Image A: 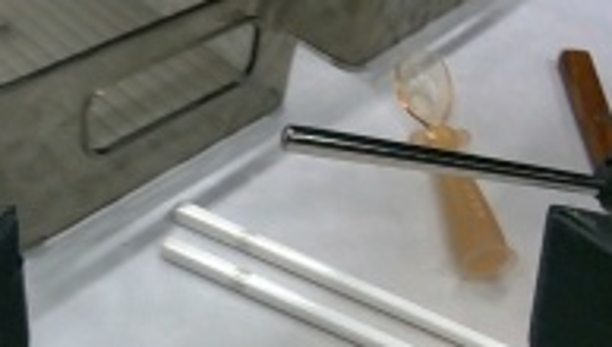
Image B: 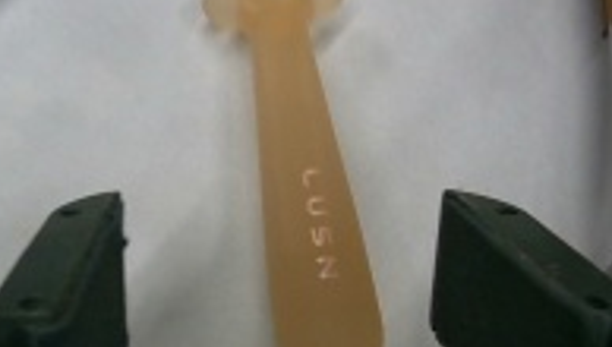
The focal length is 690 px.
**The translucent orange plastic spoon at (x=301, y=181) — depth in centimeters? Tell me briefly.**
I'd estimate 11.8 centimeters.

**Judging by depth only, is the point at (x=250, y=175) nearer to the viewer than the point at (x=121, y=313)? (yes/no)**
no

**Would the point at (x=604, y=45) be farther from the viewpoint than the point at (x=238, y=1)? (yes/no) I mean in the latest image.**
yes

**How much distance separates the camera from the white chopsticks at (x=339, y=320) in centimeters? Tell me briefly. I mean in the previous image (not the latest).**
The depth is 23.9 centimeters.

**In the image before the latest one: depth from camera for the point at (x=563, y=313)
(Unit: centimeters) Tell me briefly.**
9.4 centimeters from the camera.

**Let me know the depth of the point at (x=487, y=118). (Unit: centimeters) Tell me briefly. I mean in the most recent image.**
It's about 14.7 centimeters away.

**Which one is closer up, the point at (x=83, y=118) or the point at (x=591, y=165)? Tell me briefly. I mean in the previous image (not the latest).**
The point at (x=83, y=118) is nearer the lens.

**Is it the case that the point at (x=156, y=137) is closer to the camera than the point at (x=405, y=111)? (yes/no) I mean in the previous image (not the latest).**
yes

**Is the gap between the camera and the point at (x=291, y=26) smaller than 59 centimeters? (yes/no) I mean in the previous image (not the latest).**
yes

